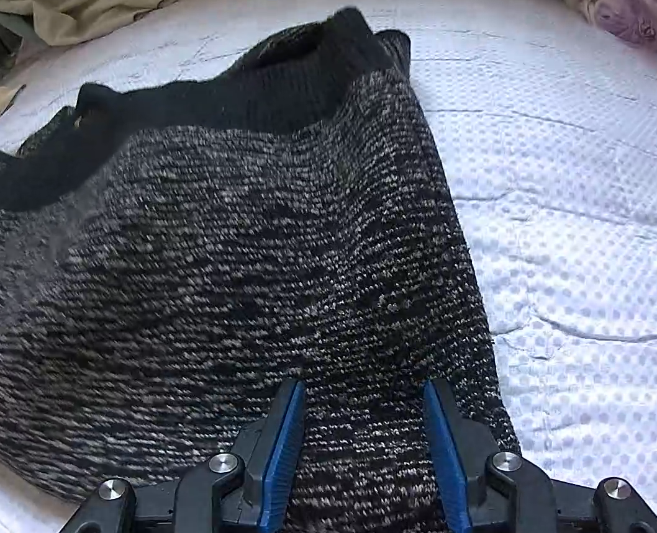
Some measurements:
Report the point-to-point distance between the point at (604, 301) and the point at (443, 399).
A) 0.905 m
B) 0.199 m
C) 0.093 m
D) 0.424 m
C) 0.093 m
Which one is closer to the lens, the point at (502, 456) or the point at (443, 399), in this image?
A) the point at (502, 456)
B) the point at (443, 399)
A) the point at (502, 456)
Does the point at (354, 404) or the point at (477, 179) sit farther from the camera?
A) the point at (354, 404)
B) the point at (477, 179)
B) the point at (477, 179)
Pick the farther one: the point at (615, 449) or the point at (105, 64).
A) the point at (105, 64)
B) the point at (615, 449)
A) the point at (105, 64)
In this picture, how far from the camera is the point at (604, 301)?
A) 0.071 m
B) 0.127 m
B) 0.127 m
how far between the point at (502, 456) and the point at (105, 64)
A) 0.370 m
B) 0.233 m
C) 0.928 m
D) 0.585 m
D) 0.585 m
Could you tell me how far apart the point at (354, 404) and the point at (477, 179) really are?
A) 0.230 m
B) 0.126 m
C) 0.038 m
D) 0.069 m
B) 0.126 m
